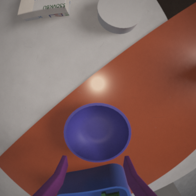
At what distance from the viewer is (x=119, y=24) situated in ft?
0.41

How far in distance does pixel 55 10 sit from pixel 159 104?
0.621ft

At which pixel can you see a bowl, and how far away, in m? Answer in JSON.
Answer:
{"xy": [97, 132], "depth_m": 0.167}

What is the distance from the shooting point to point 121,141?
6.09 inches

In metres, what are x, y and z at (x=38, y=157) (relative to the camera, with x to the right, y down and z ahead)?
(-0.102, 0.102, 0.181)

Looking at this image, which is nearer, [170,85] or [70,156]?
[170,85]

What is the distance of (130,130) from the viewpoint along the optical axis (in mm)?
141

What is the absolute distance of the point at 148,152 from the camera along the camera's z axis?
0.587 feet

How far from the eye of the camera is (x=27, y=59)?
15.4 cm

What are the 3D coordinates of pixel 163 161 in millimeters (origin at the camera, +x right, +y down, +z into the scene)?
(119, 113, 183)

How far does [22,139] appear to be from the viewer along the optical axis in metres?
0.17

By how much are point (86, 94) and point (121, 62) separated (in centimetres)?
6.2

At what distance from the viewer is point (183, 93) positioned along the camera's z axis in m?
0.16

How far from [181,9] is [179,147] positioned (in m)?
0.58

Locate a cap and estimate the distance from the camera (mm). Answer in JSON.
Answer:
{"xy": [119, 15], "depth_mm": 123}

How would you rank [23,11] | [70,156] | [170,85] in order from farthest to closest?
[70,156], [170,85], [23,11]

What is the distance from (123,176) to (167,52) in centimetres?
19.1

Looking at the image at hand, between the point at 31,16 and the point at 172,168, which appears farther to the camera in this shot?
the point at 172,168

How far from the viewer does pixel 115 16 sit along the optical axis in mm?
124
